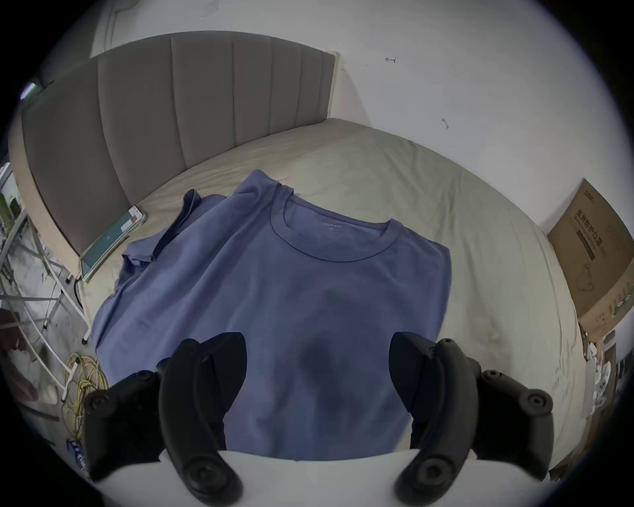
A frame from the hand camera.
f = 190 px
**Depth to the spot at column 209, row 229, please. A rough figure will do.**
195 millimeters

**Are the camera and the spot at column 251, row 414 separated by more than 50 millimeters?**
yes

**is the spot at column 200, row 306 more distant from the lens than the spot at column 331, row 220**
no

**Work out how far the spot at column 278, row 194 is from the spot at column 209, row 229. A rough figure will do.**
128 millimeters

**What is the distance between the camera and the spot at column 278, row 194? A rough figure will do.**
283 millimeters

